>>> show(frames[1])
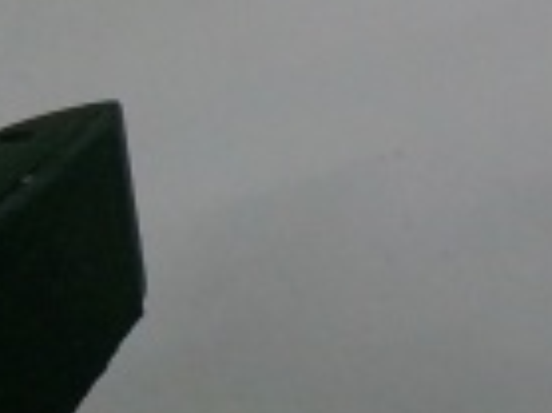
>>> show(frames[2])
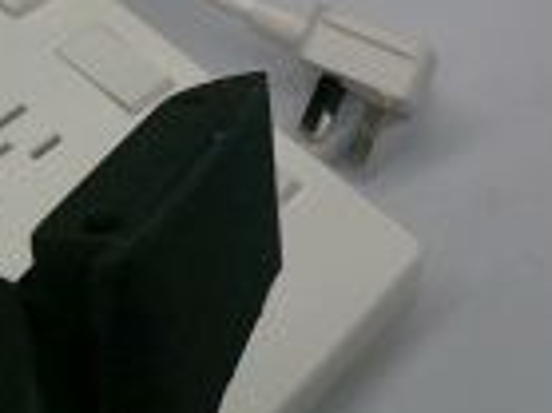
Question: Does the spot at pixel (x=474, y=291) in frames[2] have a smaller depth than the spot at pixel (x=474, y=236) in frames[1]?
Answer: No

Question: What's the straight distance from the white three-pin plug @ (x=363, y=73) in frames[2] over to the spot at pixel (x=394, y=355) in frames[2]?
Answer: 7.3 cm

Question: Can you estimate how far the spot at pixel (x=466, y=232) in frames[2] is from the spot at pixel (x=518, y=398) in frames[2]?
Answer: 4.7 cm

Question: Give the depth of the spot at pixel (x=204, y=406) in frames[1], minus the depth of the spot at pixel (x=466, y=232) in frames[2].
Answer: -8.6 cm

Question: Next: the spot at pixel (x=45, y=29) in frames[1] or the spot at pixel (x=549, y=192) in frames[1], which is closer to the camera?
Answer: The spot at pixel (x=549, y=192) in frames[1]

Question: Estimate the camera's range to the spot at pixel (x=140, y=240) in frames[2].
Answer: 7.7 cm

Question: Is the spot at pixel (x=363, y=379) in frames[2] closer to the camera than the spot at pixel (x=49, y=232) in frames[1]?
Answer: No

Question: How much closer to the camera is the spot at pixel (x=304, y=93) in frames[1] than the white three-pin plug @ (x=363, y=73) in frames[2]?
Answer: 4.6 cm

